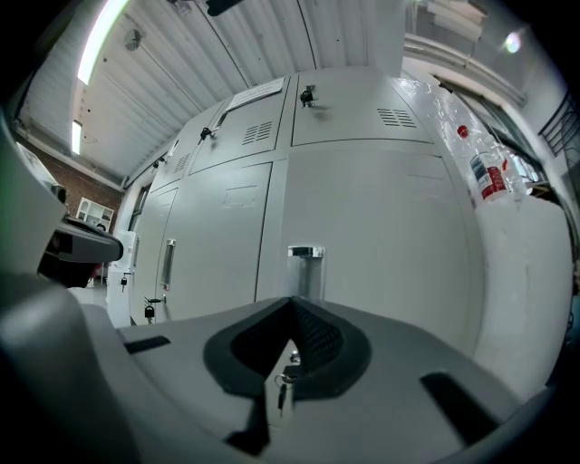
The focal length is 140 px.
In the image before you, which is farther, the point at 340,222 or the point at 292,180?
the point at 292,180

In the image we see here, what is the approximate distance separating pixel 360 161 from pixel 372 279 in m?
0.159

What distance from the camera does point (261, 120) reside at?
0.271 m

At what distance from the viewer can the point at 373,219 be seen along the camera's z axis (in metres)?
0.149

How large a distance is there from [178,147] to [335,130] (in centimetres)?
58.6

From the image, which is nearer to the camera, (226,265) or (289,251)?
(289,251)

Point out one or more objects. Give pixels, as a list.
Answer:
- small key (288, 364)

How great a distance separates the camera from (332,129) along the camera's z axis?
0.205m

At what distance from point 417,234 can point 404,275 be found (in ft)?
0.172

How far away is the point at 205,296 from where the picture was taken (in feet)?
0.610

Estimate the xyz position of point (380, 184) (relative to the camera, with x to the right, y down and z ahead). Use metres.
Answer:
(0.119, -0.061, 0.157)

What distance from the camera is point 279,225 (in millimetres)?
182

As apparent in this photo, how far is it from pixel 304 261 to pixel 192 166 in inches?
15.19

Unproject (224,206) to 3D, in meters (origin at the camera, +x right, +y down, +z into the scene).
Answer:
(-0.114, -0.042, 0.223)

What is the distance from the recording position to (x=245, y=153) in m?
0.249

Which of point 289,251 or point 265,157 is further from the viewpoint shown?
point 265,157

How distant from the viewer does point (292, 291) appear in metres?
0.154

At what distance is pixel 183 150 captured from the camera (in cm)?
37.4
